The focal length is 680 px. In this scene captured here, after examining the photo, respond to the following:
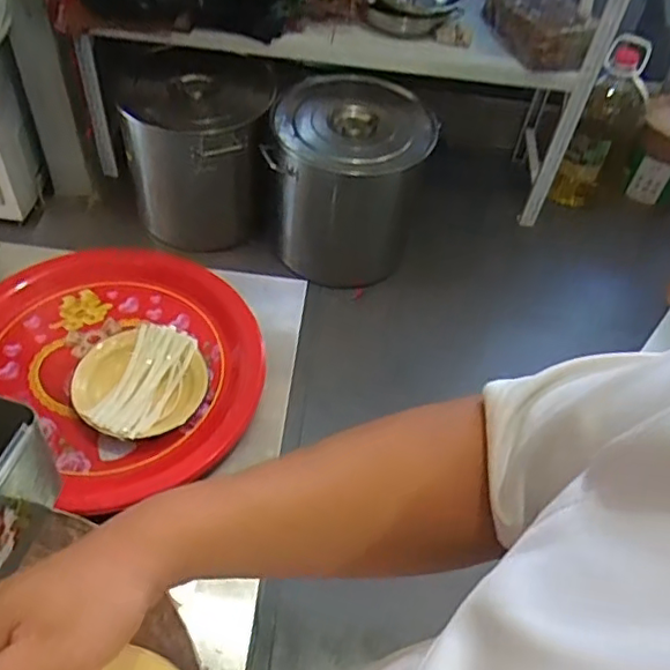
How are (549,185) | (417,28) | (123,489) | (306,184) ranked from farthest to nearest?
1. (549,185)
2. (417,28)
3. (306,184)
4. (123,489)

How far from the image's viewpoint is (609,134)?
2529mm

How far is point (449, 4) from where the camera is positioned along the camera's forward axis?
1977mm

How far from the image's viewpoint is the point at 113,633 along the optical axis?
313 millimetres

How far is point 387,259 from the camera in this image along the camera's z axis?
1.994 m

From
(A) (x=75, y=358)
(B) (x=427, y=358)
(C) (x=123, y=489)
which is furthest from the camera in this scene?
(B) (x=427, y=358)

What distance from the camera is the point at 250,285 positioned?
0.916m

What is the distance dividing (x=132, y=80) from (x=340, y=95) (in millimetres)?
575

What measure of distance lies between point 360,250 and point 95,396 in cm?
123.8

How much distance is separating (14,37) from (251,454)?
143.4 centimetres

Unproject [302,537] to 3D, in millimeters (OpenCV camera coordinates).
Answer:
(-19, 114, 374)

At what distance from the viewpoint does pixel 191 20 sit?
5.319 ft

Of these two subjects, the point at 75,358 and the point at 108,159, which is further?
the point at 108,159

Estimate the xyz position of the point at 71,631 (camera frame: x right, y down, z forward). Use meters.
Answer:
(-0.121, 0.135, 0.300)

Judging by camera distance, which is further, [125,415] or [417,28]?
[417,28]

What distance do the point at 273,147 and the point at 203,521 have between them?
1.512 metres

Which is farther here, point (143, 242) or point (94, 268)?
point (143, 242)

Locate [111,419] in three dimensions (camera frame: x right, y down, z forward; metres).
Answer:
(-0.248, 0.094, 0.739)

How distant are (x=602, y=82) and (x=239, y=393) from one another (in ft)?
7.112

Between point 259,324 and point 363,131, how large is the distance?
115.9cm

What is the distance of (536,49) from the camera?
2.069 metres

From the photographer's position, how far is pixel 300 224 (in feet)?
5.767

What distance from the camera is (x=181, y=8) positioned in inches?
62.51
